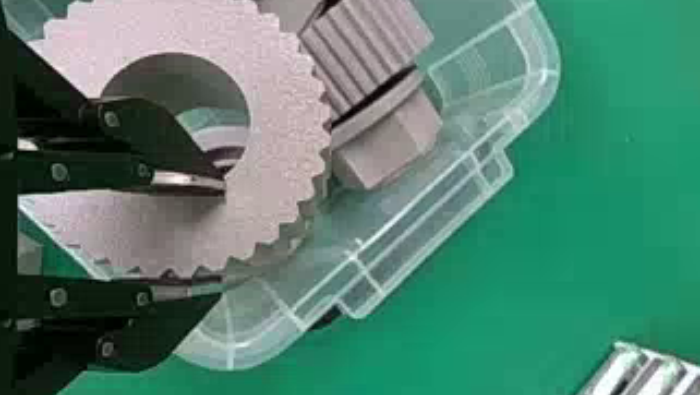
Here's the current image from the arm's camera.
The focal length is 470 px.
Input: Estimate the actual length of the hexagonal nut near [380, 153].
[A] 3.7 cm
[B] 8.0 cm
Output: B
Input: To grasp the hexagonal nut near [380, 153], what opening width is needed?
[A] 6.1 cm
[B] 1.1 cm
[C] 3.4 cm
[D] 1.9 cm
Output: C
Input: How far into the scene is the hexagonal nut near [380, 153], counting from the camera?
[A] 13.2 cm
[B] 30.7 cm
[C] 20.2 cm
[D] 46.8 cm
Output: B
